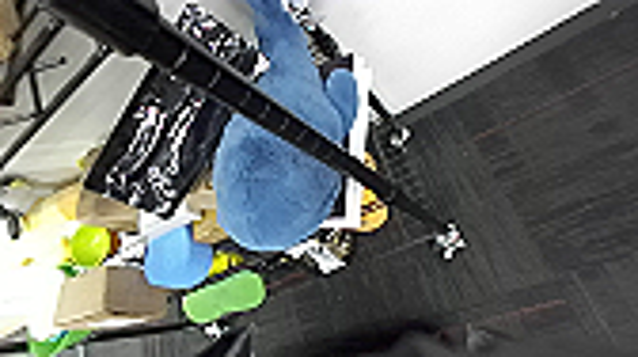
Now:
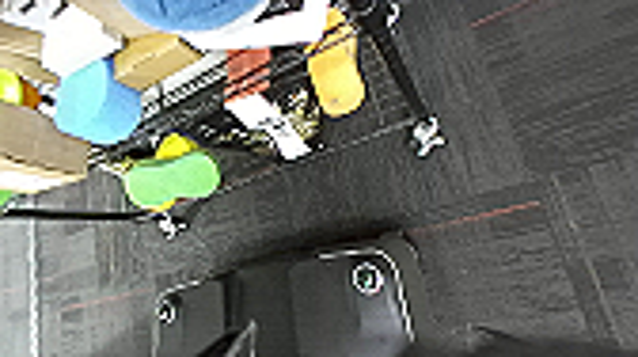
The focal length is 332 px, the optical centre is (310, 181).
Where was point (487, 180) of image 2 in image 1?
[512, 278]
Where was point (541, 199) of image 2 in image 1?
[566, 298]
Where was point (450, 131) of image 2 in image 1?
[469, 233]
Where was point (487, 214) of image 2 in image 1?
[518, 313]
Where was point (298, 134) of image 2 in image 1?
[333, 255]
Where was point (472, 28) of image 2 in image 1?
[474, 141]
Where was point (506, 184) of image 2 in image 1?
[531, 282]
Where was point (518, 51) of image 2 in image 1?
[519, 160]
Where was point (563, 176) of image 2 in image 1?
[583, 274]
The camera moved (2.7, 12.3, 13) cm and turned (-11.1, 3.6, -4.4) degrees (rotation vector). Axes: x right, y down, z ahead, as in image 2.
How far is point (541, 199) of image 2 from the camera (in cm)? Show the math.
In image 1: (566, 298)
Lens distortion: small
Corrected for the turn = (566, 298) rotated by (11.1, -3.6, 4.4) degrees = (516, 243)
Parallax in y = 243 − 199 = 44 px
Pixels from centre = 243 − 181 = 62 px
Depth = (focal length × move down − pixels from centre × move ahead) / parallax = (332 × 12.3 − 62 × 13) / 44 = (4083.6 − 806) / 44 = 3277.6 / 44 = 74.5 cm
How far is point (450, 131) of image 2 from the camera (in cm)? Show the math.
In image 1: (469, 233)
Lens distortion: small
Corrected for the turn = (469, 233) rotated by (11.1, -3.6, 4.4) degrees = (440, 179)
Parallax in y = 179 − 131 = 48 px
Pixels from centre = 179 − 181 = -2 px
Depth = (focal length × move down − pixels from centre × move ahead) / parallax = (332 × 12.3 − (-2) × 13) / 48 = (4083.6 − (-26)) / 48 = 4109.6 / 48 = 85.6 cm
